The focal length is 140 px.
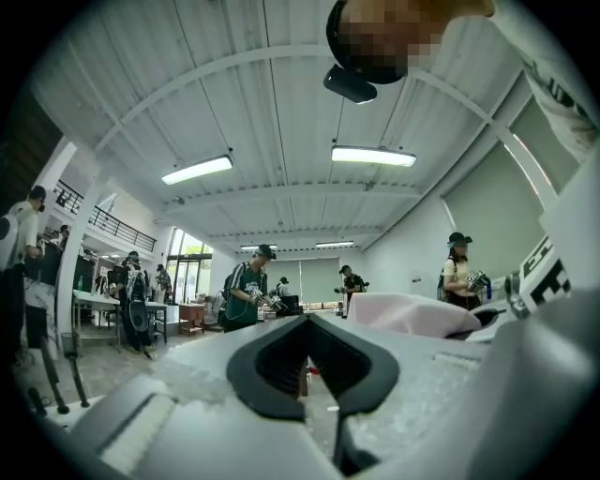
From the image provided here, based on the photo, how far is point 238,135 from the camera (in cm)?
136.3

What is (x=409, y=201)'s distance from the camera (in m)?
2.607

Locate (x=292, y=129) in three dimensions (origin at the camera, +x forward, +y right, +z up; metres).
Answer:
(1.395, -0.157, 1.330)

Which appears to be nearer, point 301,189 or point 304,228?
point 301,189

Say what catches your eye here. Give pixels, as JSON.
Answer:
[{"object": "bench", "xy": [104, 301]}]

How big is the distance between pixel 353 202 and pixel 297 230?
1744 millimetres

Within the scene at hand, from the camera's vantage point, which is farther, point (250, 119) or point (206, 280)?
point (206, 280)

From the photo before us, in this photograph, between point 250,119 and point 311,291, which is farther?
point 311,291

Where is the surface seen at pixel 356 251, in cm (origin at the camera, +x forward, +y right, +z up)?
(494.4, 185.5, -31.3)

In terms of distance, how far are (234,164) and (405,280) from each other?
4.344 metres

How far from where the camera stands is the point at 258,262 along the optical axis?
159.8cm

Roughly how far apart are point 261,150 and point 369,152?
1.355 metres

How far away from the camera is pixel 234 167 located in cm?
181.5

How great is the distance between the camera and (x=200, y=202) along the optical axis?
86.89 inches

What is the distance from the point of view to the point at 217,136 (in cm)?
131.3

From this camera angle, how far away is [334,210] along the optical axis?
10.193 feet

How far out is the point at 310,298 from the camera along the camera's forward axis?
14.852ft

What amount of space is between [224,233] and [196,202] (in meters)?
1.752
